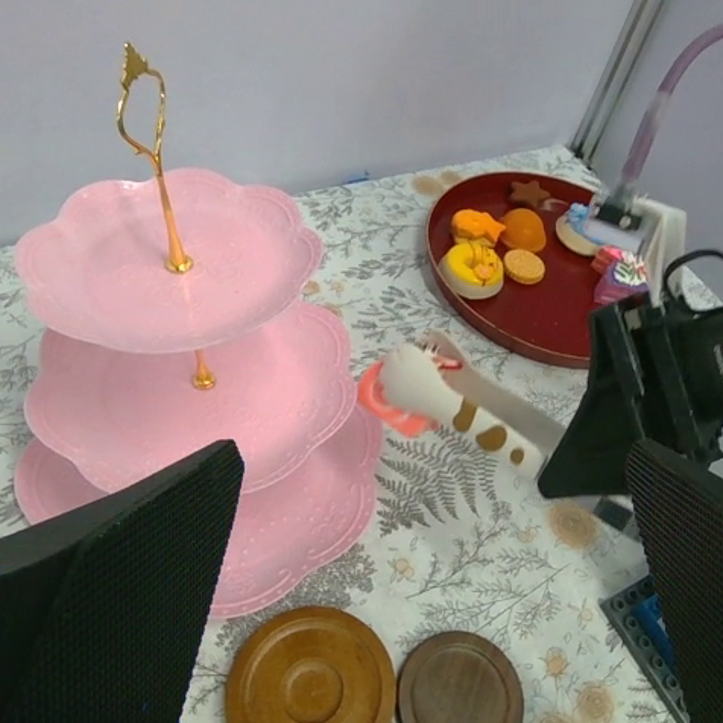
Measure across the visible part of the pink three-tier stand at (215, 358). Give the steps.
Real size: about 29.3 cm
Edges: (15, 248), (379, 448)
Size in the image = sqrt((379 - 15)^2 + (448 - 248)^2) = 415 px
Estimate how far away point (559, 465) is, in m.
0.375
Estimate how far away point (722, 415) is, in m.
0.334
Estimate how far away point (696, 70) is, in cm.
80.7
